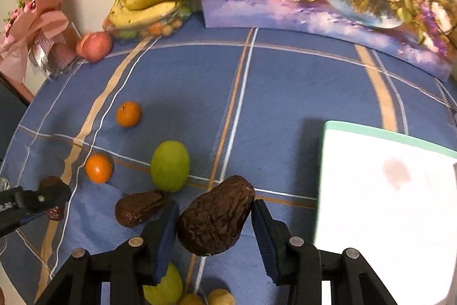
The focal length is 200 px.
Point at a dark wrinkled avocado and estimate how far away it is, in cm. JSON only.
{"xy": [210, 226], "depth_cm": 9.5}
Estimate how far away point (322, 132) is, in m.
0.195
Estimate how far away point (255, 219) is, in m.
0.103
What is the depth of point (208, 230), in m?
0.095
